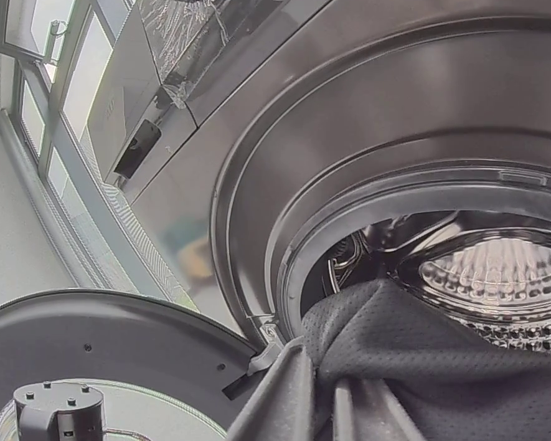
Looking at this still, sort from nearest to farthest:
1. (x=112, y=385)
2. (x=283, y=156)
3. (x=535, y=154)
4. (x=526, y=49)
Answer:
(x=526, y=49), (x=535, y=154), (x=283, y=156), (x=112, y=385)

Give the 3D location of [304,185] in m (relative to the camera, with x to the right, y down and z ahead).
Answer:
(0.019, -0.022, 0.207)

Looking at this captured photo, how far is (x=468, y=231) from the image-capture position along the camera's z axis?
437 millimetres

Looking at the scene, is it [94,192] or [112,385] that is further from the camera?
[94,192]

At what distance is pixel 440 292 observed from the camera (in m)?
0.527

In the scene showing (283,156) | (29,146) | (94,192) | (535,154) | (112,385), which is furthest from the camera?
(29,146)

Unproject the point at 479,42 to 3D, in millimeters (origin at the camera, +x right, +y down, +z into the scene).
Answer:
(81, -70, 101)

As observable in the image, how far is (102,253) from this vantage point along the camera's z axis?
3.035 meters

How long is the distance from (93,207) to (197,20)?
272.1 cm

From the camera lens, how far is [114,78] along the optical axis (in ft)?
0.883

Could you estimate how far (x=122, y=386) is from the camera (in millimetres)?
291

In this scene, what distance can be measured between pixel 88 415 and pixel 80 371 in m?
0.153

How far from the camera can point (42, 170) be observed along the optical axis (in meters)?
3.186

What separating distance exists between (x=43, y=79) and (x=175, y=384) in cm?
308.5

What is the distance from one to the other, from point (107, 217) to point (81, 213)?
0.732m

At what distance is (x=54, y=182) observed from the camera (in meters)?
3.181

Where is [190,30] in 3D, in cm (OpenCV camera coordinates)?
(-5.5, -11.4, 17.5)

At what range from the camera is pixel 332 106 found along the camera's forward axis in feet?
0.531

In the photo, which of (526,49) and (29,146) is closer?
(526,49)

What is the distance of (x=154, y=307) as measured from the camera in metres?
0.309

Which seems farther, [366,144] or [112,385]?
[112,385]

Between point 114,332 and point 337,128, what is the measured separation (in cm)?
27.0

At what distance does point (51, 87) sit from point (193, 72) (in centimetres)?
283.5
